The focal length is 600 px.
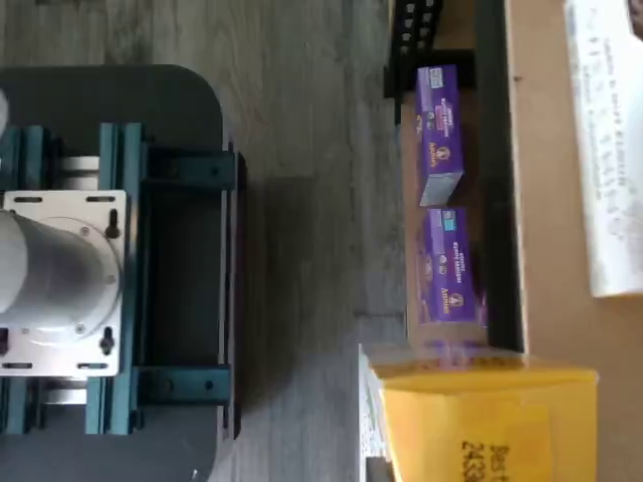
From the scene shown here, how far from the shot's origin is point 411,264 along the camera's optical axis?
0.956 meters

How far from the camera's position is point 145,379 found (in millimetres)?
636

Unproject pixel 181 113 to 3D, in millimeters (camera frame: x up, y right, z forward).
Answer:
(163, -176, 719)

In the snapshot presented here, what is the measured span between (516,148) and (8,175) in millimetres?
558

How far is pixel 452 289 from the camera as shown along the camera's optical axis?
2.390 feet

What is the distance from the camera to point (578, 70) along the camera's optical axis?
11.17 inches

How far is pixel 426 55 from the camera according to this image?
0.897m

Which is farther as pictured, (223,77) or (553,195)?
(223,77)

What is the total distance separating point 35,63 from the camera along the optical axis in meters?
1.115

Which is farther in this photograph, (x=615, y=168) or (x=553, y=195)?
(x=553, y=195)

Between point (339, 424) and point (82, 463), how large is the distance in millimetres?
433

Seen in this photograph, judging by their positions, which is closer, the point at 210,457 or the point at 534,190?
the point at 534,190

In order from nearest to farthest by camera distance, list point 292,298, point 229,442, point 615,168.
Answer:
point 615,168 < point 229,442 < point 292,298

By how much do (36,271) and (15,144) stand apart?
0.228m

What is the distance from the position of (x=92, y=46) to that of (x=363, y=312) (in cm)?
69.1

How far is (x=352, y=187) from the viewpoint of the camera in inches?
41.40

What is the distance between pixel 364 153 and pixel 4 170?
1.922 feet

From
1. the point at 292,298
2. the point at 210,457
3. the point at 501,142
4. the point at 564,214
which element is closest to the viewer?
the point at 564,214

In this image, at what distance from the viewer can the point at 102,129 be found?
2.145 ft

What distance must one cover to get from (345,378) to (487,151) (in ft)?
2.343

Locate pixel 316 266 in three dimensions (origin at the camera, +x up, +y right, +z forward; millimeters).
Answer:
(-25, -23, 1031)

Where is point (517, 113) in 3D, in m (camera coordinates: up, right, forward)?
(0.067, 0.091, 0.293)

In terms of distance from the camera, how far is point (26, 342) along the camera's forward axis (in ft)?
1.995
